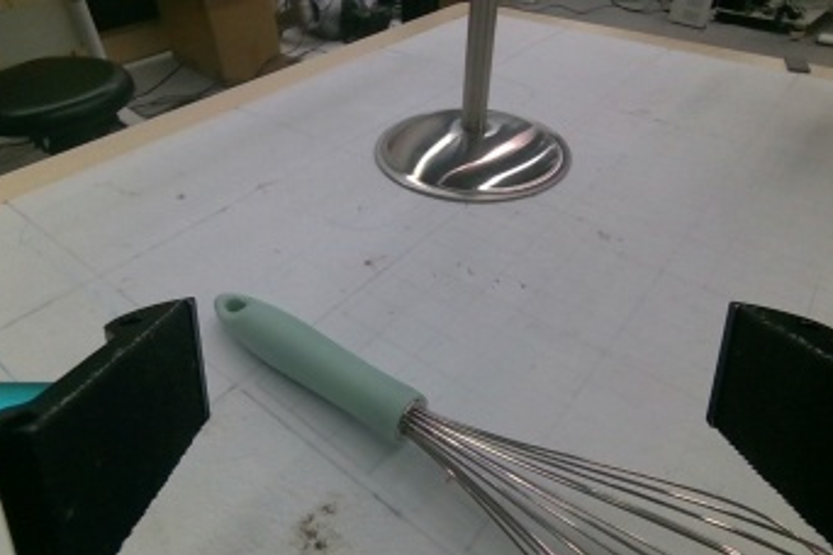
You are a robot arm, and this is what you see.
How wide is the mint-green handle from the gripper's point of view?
~22mm

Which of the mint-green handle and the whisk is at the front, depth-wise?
the whisk

